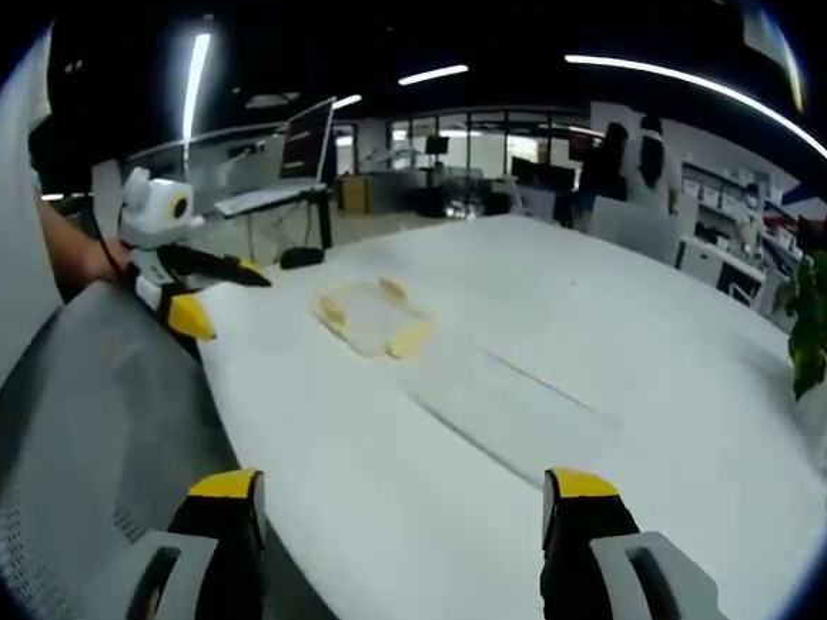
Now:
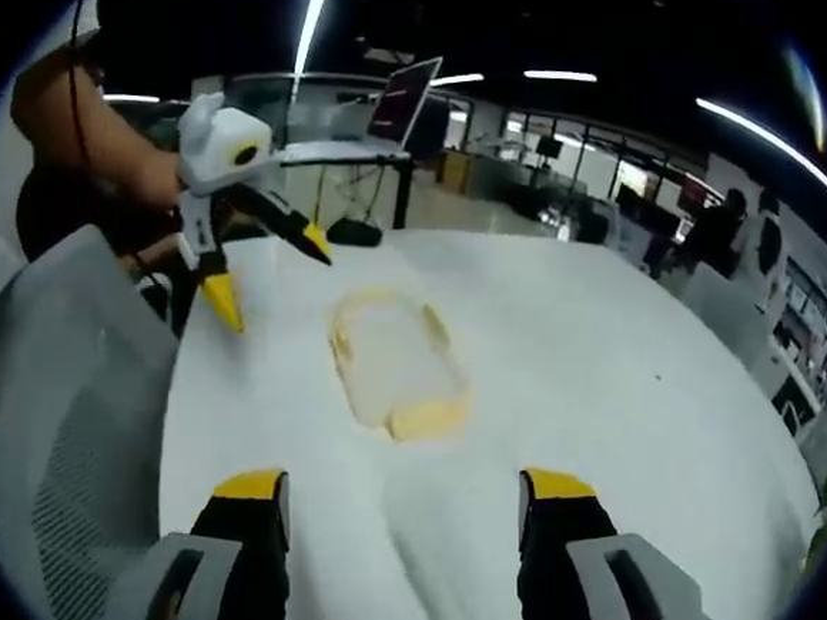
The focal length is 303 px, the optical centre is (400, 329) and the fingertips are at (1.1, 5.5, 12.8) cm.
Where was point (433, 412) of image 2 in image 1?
[414, 337]
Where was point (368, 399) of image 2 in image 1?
[365, 342]
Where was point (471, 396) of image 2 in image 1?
[438, 323]
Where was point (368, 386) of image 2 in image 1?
[363, 334]
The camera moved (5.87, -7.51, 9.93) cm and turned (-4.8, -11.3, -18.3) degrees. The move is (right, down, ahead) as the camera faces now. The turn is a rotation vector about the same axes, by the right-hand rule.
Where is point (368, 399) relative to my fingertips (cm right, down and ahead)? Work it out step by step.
In image 1: (365, 342)
Lens distortion: small
Without the rotation = (365, 342) rotated by (4.8, 11.3, 18.3) degrees = (426, 315)
Parallax in y = 315 - 399 = -84 px
Pixels from centre = 315 - 329 = -14 px
Depth = (focal length · move down - pixels from centre · move ahead) / parallax = (303 · (-7.51) - (-14) · 9.93) / (-84) = (-2275.53 - (-139.02)) / (-84) = -2136.51 / (-84) = 25.4 cm
Right of the camera ≈ -2.8 cm
Down from the camera ≈ 6.1 cm
From the fingertips = (right, down, depth) - fingertips = (-2.8, 6.1, 25.4) - (1.1, 5.5, 12.8) = (-3.9, 0.6, 12.6) cm
Would the fingertips close on that exact spot? no
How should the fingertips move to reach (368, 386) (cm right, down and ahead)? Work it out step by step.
In image 1: (363, 334)
Lens distortion: small
Without the rotation = (363, 334) rotated by (4.8, 11.3, 18.3) degrees = (426, 307)
Parallax in y = 307 - 386 = -79 px
Pixels from centre = 307 - 329 = -22 px
Depth = (focal length · move down - pixels from centre · move ahead) / parallax = (303 · (-7.51) - (-22) · 9.93) / (-79) = (-2275.53 - (-218.46)) / (-79) = -2057.07 / (-79) = 26.0 cm
Right of the camera = (x - centre x) · depth / focal length = (368 - 400) · 26.0 / 303 = -2.7 cm
Down from the camera = (y - centre y) · depth / focal length = (386 - 329) · 26.0 / 303 = 4.9 cm
From the fingertips = (right, down, depth) - fingertips = (-2.7, 4.9, 26.0) - (1.1, 5.5, 12.8) = (-3.8, -0.6, 13.2) cm
Would the fingertips close on that exact spot? no
